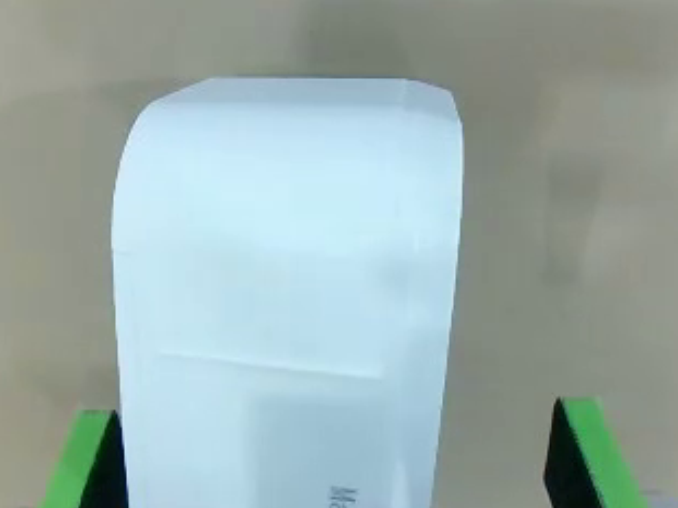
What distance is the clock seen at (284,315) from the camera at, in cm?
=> The depth is 10.6 cm.
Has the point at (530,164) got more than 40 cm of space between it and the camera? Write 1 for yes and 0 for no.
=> 0
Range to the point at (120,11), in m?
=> The point at (120,11) sits about 0.164 m away.
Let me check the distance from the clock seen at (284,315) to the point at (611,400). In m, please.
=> About 0.108 m.
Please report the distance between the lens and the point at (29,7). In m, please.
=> Depth: 0.166 m.
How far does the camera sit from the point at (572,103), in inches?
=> Roughly 6.4 in.
